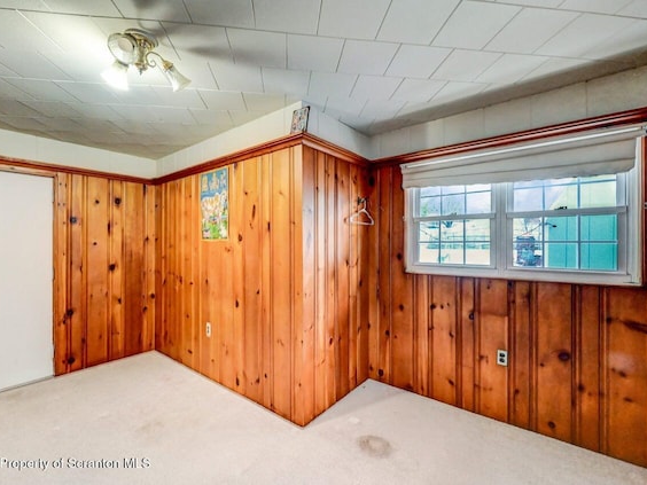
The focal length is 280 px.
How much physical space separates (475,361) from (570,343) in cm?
64

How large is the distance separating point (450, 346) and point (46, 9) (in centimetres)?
320

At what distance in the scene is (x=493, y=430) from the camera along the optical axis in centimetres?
209

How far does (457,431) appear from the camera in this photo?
2066mm

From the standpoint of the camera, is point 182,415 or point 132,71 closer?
point 132,71

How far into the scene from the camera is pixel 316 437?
197 cm

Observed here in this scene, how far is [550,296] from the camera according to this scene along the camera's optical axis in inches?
80.1

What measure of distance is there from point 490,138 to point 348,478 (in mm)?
2481

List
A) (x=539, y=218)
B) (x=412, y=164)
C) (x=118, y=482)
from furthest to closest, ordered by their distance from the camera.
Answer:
1. (x=412, y=164)
2. (x=539, y=218)
3. (x=118, y=482)

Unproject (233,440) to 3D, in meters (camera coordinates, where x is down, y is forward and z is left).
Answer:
(1.35, 1.93, 0.62)

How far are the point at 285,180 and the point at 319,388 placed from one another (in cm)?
165

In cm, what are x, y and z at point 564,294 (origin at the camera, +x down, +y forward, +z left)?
(36, 198, -167)

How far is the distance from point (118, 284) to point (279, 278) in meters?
2.31

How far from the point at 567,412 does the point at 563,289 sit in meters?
0.84

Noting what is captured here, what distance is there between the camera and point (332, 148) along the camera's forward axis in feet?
7.54

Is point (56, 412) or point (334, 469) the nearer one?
point (334, 469)

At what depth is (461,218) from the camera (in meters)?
2.40

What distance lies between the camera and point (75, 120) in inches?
94.4

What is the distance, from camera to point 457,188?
2451mm

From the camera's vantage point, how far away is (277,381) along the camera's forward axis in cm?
222

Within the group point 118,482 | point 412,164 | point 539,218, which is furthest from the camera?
point 412,164

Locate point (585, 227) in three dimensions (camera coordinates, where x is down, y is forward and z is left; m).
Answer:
(-0.10, 1.95, -1.78)

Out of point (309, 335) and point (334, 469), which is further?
point (309, 335)
